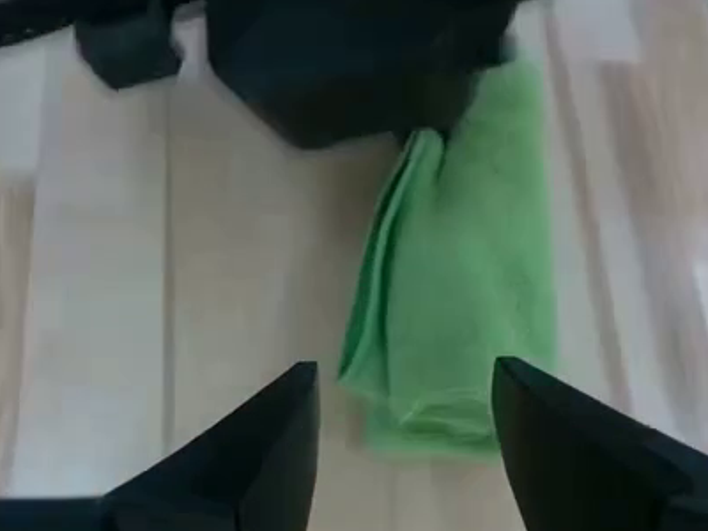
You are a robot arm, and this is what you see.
camera range to the surface at 400,230 (cm) = 20.8
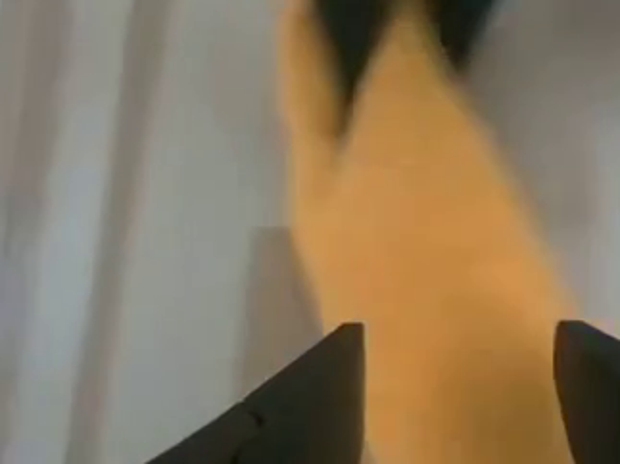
camera range to the surface at 283,181 (cm) = 18.1
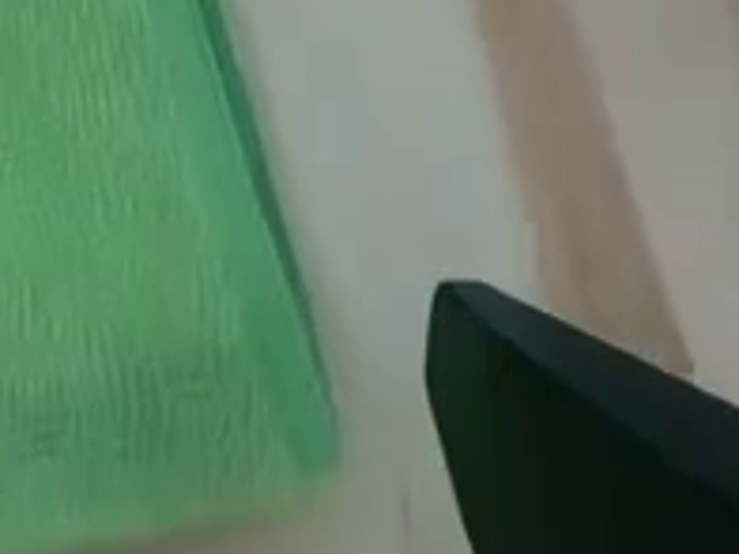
camera range to the surface at 43,156 (cm) = 15.5
